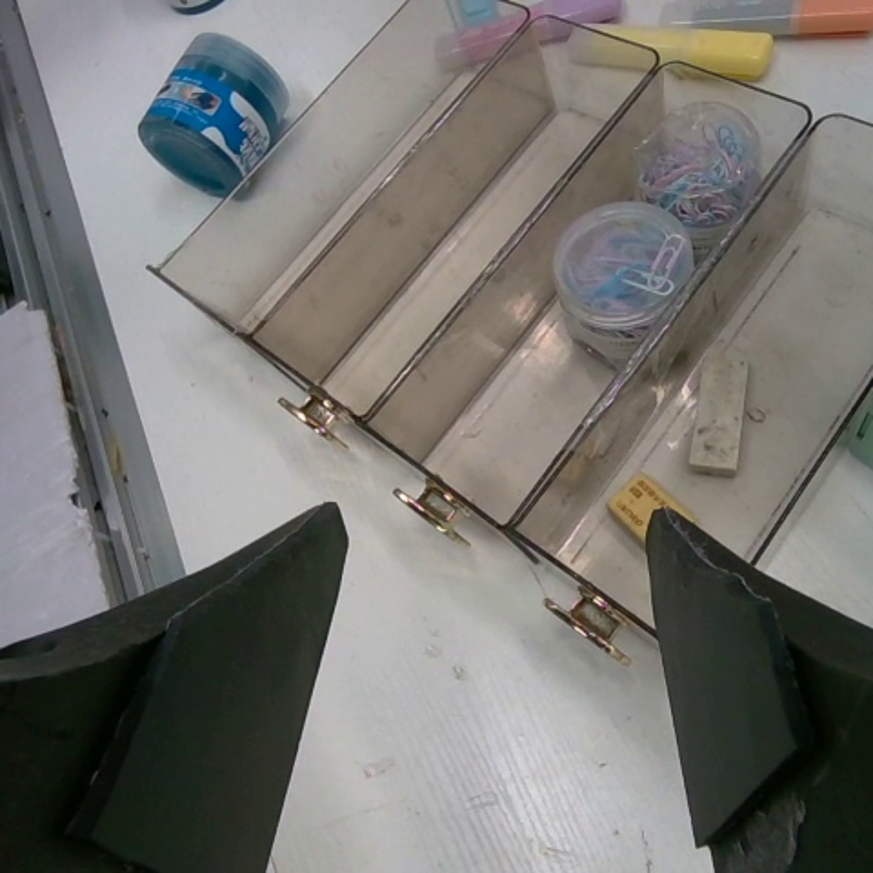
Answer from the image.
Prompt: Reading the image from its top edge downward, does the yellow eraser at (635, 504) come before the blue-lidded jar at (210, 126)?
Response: no

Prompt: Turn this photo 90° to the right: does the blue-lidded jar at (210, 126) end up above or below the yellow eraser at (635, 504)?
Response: above

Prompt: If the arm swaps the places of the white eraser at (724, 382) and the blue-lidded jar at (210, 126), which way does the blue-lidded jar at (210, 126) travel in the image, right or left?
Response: right

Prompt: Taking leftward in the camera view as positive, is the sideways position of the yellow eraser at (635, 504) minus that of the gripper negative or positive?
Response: negative

